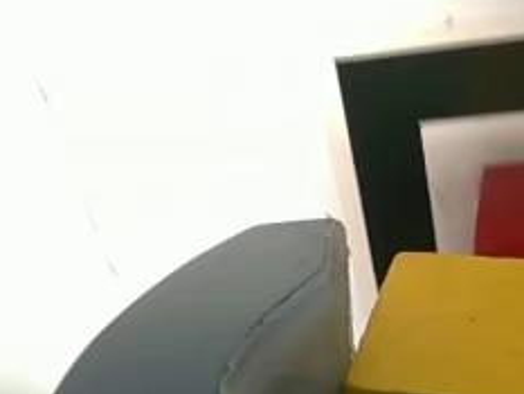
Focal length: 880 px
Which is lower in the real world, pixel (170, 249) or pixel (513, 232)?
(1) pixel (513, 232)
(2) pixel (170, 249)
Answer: (2)
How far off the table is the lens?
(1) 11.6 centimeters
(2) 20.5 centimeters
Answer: (2)
